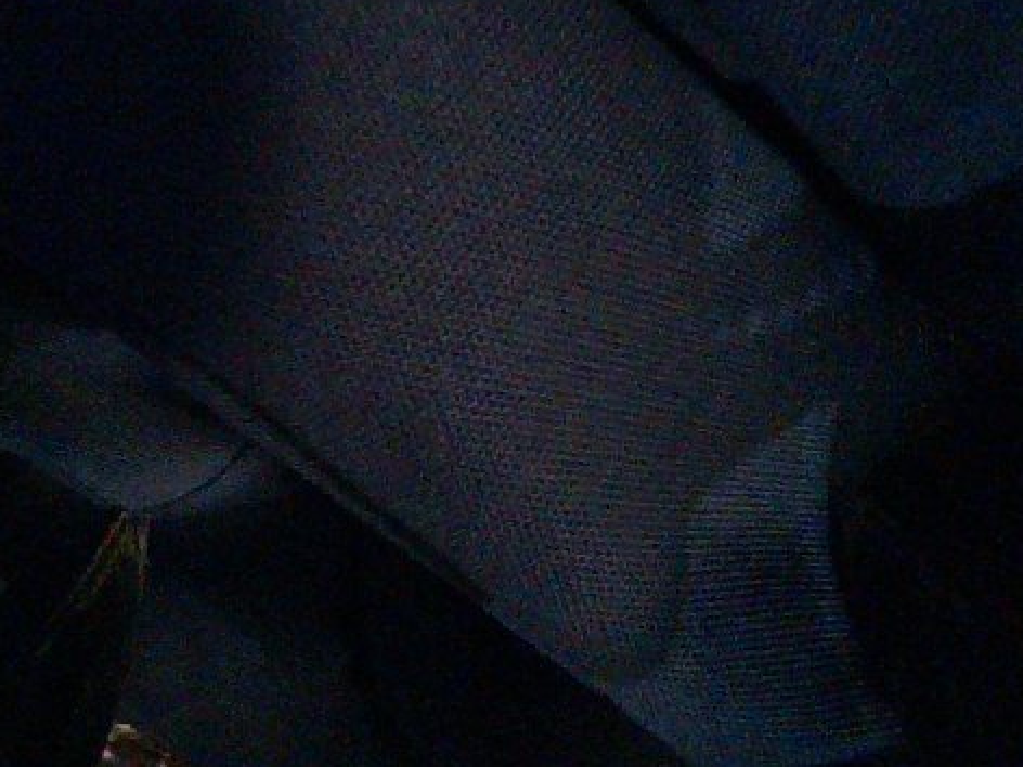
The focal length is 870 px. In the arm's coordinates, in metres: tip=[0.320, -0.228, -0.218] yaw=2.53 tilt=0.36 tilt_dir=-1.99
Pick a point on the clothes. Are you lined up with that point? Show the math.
Clothes: pixel (527, 343)
Spot straight below the gripper: (467, 524)
Gap right in the picture ≈ 0.004 m
Gap up in the picture ≈ 0.025 m
Picture right, in the arm's axes = (cos(yaw), sin(yaw)) = (cos(2.53), sin(2.53)) = (-0.819, 0.574)
Picture up, in the arm's axes = (-sin(yaw), cos(yaw)) = (-0.574, -0.819)
Move = gap right × picture right + gap up × picture up = 0.004 × (-0.819, 0.574) + 0.025 × (-0.574, -0.819) = (-0.018, -0.018) m
New position = tip + move = (0.320, -0.228) + (-0.018, -0.018) = (0.302, -0.246) m
Distance to move = √((-0.018)² + (-0.018)²) = 0.025 m
Lined up (within 0.02 m)? 0.025 ≥ 0.02, so no
